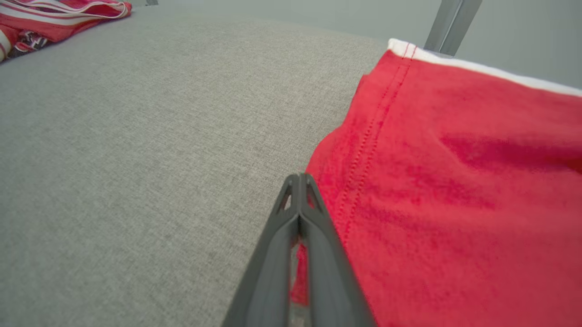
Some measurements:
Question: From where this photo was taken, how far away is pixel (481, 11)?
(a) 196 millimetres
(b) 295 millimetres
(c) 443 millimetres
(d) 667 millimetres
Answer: (c) 443 millimetres

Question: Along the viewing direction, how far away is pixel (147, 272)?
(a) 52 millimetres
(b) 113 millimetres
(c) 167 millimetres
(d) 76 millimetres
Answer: (b) 113 millimetres

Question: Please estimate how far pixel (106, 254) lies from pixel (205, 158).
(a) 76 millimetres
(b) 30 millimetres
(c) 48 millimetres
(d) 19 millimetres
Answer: (a) 76 millimetres

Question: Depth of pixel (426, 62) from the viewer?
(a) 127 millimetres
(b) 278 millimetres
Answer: (a) 127 millimetres

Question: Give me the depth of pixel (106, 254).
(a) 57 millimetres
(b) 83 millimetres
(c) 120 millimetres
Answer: (c) 120 millimetres

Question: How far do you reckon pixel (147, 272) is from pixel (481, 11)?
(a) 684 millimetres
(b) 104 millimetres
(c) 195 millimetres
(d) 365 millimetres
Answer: (a) 684 millimetres

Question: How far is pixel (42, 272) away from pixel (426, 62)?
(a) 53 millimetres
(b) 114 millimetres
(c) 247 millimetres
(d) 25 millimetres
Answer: (c) 247 millimetres

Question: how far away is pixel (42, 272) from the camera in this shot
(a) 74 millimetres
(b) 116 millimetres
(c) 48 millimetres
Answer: (b) 116 millimetres

